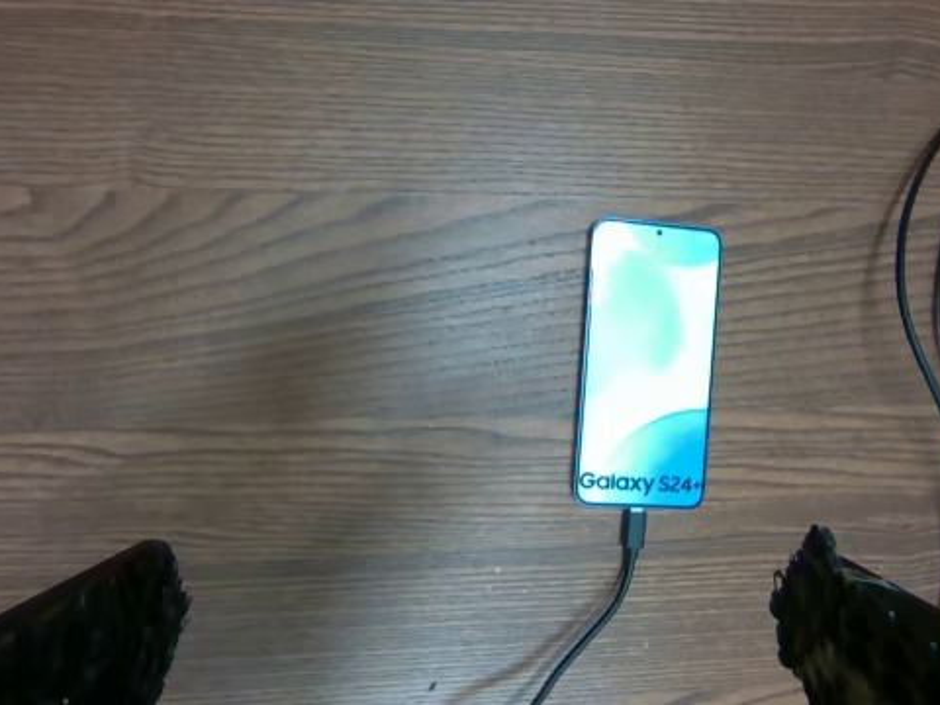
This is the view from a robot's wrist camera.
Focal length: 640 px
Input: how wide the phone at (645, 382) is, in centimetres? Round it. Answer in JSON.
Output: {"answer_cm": 7}
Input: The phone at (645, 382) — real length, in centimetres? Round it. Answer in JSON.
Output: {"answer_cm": 16}
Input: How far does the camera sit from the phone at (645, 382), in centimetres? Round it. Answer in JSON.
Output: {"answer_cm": 35}
